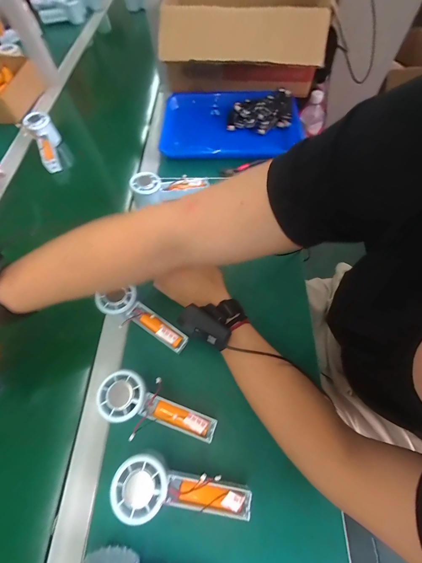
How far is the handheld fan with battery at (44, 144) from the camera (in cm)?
58.5
